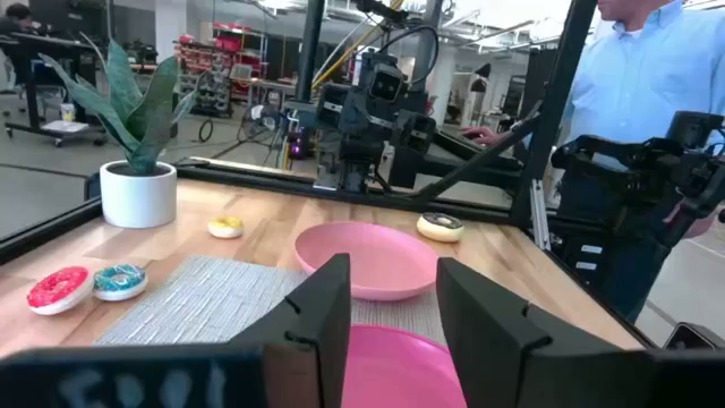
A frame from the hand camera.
Say whether the tiny red donut is less than 0.72 meters from the pincer tips. Answer yes or no.
yes
